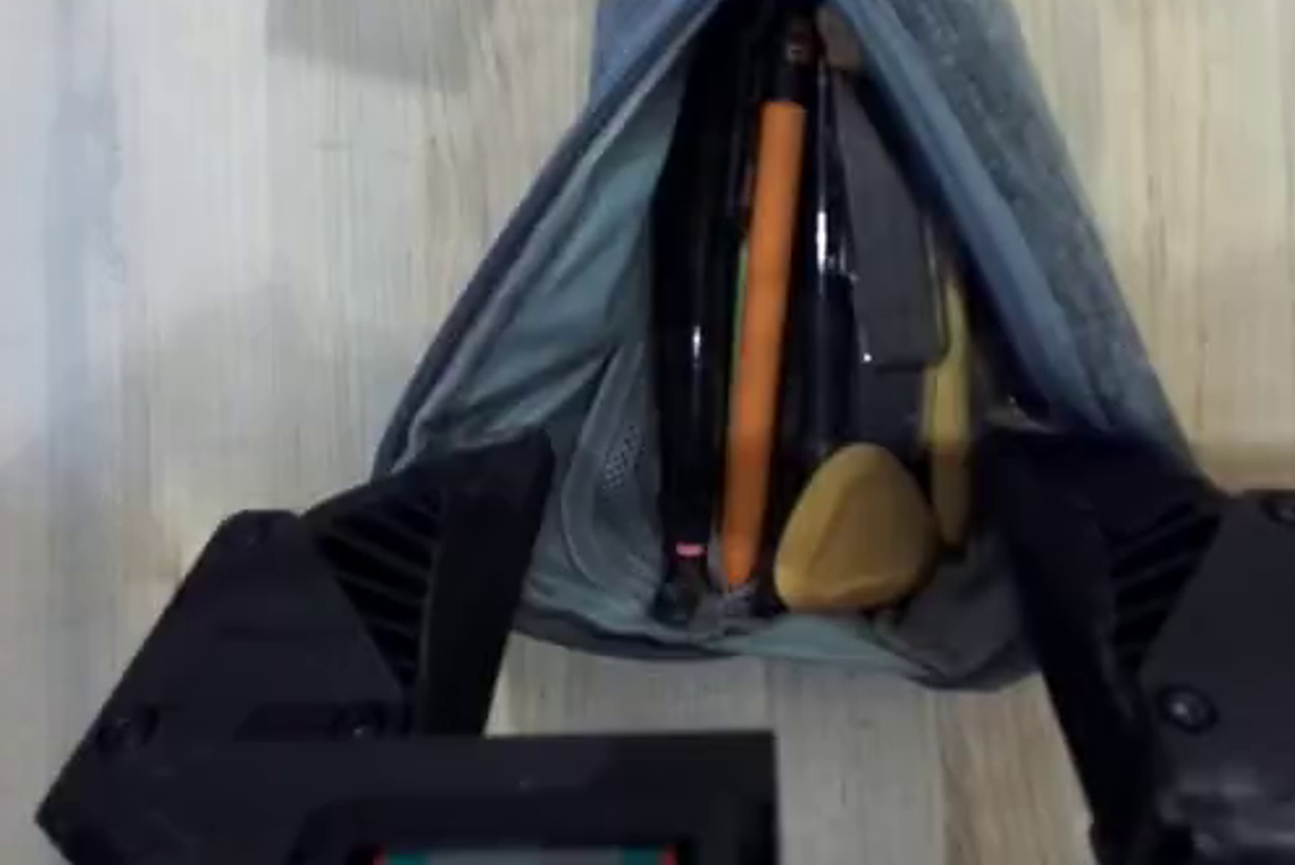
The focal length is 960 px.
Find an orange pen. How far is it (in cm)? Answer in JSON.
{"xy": [758, 317], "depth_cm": 21.6}
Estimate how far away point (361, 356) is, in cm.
26.6
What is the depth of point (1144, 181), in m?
0.25
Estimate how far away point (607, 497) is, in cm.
23.1
